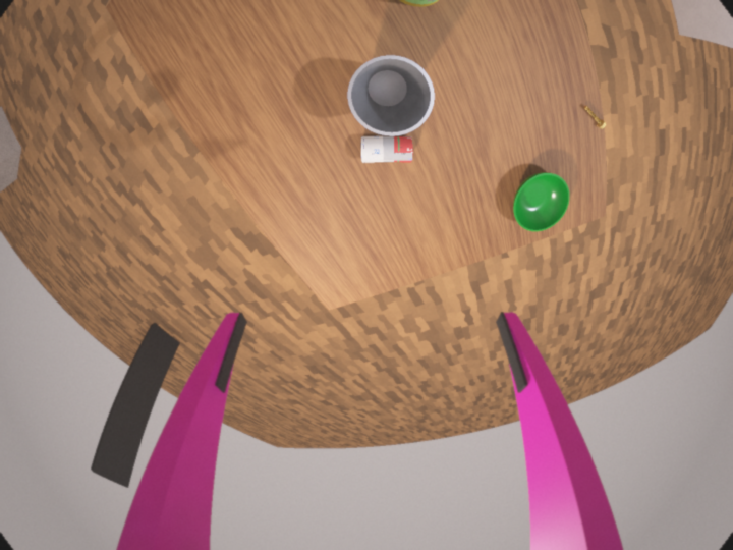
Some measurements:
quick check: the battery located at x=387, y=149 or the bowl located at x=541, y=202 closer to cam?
The battery
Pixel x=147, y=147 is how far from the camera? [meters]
0.975 m
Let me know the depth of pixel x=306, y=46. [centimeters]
24.2 cm
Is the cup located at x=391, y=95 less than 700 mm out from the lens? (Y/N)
Y
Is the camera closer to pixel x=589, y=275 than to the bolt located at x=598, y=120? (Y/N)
N
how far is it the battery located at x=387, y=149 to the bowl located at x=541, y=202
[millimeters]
254 mm
